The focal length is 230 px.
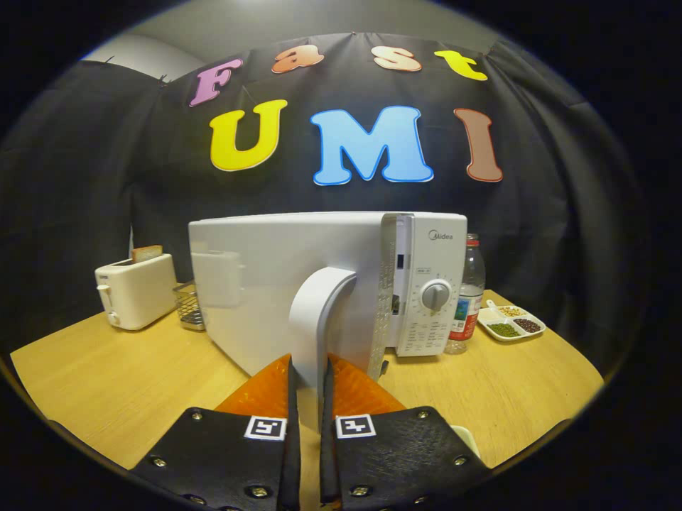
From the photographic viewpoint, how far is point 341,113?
597 mm

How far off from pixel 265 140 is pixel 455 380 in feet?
2.777

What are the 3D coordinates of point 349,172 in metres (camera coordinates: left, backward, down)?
(-0.029, -0.628, -0.273)

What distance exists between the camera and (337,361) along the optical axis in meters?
0.118

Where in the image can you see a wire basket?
(190, 306)

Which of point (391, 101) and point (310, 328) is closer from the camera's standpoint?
point (310, 328)

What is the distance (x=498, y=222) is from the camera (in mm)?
606

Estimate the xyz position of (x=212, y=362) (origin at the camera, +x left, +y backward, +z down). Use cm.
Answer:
(19.9, -29.1, 19.5)

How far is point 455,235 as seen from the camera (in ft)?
0.888

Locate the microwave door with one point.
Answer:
(276,284)

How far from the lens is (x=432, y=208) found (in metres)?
0.621

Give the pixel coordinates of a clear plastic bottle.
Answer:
[469,291]

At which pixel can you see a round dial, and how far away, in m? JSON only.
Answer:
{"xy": [435, 295], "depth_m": 0.285}

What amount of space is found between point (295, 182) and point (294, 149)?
0.407ft

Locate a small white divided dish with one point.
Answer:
(511, 324)

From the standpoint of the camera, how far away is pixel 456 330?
32.1 cm

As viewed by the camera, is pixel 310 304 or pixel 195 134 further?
pixel 195 134

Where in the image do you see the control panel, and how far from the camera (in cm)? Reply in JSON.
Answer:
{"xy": [432, 334], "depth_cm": 30.4}

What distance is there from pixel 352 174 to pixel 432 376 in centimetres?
58.9

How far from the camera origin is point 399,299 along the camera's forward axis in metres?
0.312

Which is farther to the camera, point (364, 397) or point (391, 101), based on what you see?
point (391, 101)

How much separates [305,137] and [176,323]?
0.695 metres

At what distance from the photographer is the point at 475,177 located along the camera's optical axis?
585mm
